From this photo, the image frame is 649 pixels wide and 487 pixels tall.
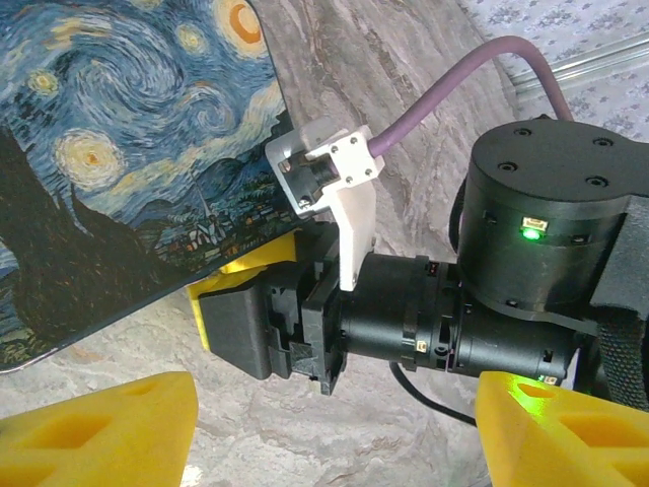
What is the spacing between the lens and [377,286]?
7.76 inches

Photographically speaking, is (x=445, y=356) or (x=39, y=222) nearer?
(x=39, y=222)

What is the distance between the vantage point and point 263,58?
0.22m

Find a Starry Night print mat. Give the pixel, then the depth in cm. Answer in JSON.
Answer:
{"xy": [101, 151], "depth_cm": 15.3}

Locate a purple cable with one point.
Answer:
(450, 81)

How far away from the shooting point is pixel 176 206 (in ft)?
0.57

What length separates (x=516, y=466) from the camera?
0.07 meters

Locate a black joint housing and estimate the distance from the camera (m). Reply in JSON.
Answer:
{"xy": [548, 223], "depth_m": 0.126}

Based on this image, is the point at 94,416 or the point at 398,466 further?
the point at 398,466

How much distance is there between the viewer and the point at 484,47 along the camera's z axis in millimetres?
161

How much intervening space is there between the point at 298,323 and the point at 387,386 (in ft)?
0.82

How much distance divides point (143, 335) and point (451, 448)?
428mm

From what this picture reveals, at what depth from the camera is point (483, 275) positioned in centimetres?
15.5

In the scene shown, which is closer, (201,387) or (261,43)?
(261,43)

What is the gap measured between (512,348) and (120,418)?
15.8 centimetres

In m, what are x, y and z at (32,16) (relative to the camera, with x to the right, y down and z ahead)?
(-0.104, -0.080, 0.139)

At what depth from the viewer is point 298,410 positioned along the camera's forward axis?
317mm

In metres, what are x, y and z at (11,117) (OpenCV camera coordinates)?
(-0.107, -0.043, 0.133)

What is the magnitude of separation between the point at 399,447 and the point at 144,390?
397mm

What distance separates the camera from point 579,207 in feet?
0.39

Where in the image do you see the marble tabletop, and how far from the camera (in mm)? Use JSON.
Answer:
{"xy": [406, 91], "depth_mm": 478}
